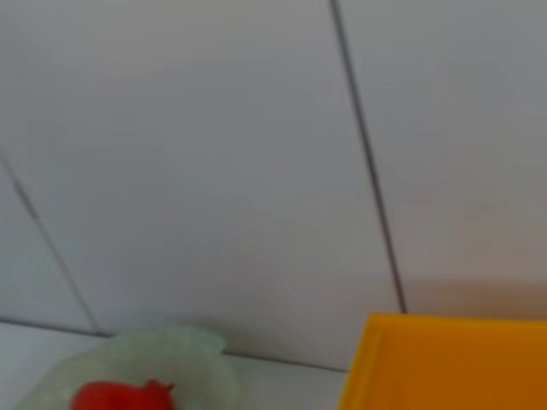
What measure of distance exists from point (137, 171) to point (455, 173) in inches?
11.01

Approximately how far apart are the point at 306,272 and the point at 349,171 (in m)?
0.115

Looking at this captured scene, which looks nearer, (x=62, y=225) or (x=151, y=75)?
(x=151, y=75)

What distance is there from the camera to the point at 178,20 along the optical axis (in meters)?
0.372

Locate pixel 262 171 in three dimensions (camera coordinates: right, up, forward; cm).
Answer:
(-1.3, 2.8, 41.0)

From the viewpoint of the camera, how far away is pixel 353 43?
0.323m

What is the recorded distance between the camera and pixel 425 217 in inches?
14.50

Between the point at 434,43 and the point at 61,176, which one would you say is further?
the point at 61,176

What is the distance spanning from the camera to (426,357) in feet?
1.184

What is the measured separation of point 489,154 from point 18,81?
41.1 cm

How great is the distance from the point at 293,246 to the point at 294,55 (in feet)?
0.535

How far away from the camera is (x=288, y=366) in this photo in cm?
51.7

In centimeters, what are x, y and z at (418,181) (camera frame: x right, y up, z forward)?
(9.5, 1.7, 35.5)

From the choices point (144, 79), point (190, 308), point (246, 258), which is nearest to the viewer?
point (144, 79)

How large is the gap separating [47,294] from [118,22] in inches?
16.11

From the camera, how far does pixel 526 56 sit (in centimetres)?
28.8

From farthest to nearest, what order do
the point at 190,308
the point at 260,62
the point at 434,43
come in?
the point at 190,308, the point at 260,62, the point at 434,43

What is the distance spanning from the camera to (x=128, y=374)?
1.701ft

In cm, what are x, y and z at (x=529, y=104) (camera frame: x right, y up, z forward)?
(14.4, 5.9, 30.0)

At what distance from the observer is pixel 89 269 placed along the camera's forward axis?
0.596m

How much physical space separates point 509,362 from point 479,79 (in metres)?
0.187

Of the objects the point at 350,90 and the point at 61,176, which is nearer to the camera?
the point at 350,90

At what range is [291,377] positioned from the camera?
50.3 centimetres
